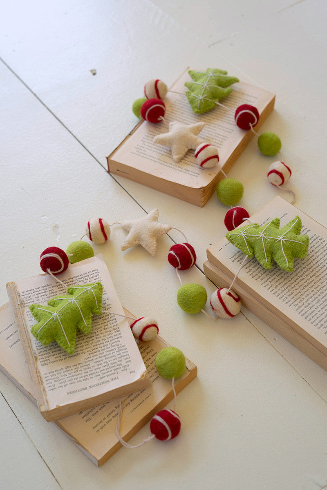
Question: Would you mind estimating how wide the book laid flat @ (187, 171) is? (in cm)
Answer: 10.4 cm

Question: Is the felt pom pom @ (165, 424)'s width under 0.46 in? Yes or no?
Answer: No

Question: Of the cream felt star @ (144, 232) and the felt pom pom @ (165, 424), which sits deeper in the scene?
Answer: The cream felt star

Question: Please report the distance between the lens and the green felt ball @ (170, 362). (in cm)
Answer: 55.8 cm

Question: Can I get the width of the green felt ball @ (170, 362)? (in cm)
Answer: 2.4 cm

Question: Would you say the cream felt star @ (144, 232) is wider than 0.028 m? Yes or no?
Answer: Yes

